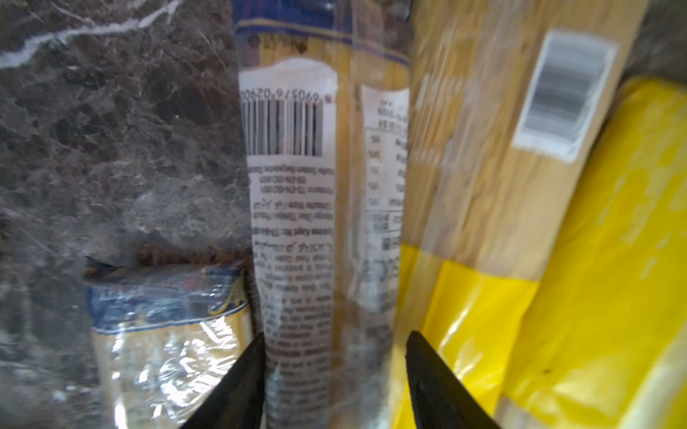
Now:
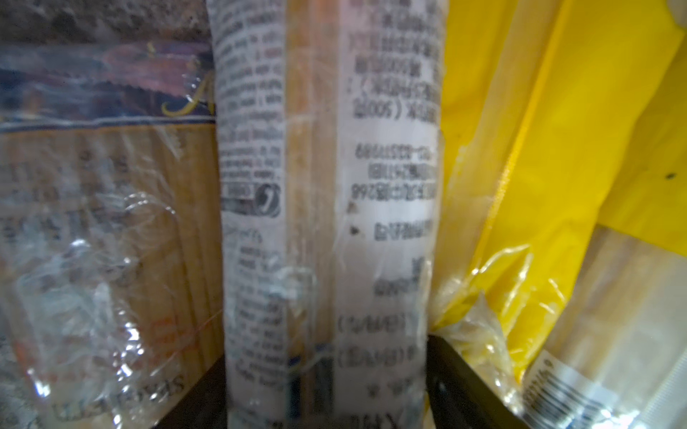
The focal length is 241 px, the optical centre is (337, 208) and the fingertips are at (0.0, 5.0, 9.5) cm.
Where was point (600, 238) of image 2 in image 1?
[505, 405]
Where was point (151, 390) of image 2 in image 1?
out of view
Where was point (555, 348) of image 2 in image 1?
out of view
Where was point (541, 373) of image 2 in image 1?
out of view
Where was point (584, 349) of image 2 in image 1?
out of view
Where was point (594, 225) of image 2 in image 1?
[500, 395]
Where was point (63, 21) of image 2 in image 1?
[154, 234]
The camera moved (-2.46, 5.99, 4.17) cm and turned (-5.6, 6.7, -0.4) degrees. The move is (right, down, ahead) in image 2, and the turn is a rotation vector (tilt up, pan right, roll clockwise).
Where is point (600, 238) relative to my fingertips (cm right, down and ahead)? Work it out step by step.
In image 1: (505, 405)
Lens distortion: small
With the camera's turn undone = (505, 405) rotated by (5.6, -6.7, 0.4) degrees = (456, 358)
Disparity in x = 456 - 600 = -144 px
Pixels from centre = 456 - 337 = 119 px
Depth = (focal length × move right - pixels from centre × move ahead) / disparity = (241 × (-2.46) - 119 × 4.17) / (-144) = (-592.86 - 496.23) / (-144) = -1089.09 / (-144) = 7.6 cm
Right of the camera = (x - centre x) × depth / focal length = (600 - 337) × 7.6 / 241 = 8.3 cm
Down from the camera = (y - centre y) × depth / focal length = (238 - 208) × 7.6 / 241 = 0.9 cm
From the fingertips = (right, down, depth) - fingertips = (8.3, 0.9, 7.6) - (0.0, 5.0, 9.5) = (8.3, -4.1, -1.9) cm
If I closed now, would that point be between the fingertips? no
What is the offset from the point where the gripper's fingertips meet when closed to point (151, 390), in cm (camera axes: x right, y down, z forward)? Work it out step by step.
In image 1: out of view, so can't triangulate
Depth by eye ≈ 7.5 cm
Right of the camera ≈ -5.8 cm
Down from the camera ≈ 5.4 cm
From the fingertips = (right, down, depth) - fingertips = (-5.8, 5.4, 7.5) - (0.0, 5.0, 9.5) = (-5.8, 0.4, -2.0) cm
If I closed now, would that point be between the fingertips? no
